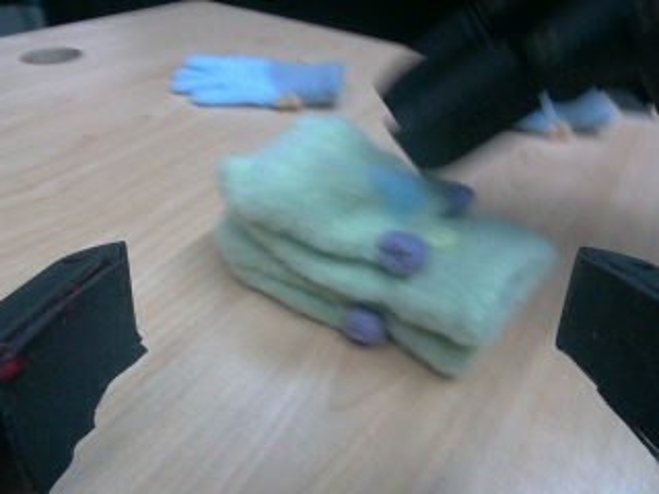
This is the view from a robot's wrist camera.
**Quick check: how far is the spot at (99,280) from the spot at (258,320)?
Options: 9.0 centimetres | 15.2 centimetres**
9.0 centimetres

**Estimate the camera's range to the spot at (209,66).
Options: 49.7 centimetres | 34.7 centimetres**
34.7 centimetres

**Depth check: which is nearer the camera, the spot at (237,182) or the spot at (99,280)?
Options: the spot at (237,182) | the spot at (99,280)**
the spot at (99,280)

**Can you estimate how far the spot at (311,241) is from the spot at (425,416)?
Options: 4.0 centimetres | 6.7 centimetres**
6.7 centimetres

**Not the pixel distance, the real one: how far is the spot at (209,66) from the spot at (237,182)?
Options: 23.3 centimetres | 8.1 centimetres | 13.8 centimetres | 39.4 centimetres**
23.3 centimetres

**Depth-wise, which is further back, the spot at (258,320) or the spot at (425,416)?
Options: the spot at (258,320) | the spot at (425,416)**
the spot at (258,320)

